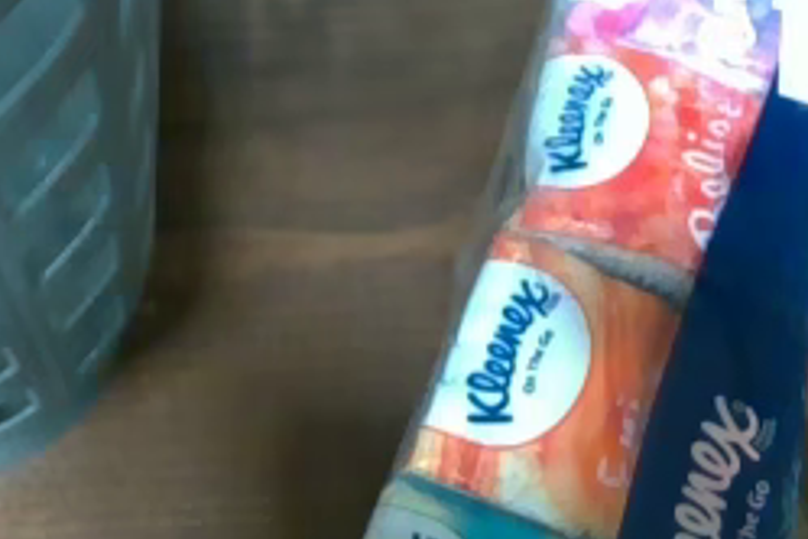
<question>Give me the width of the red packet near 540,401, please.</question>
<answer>3.6 centimetres.</answer>
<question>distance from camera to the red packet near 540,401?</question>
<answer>18.9 centimetres.</answer>
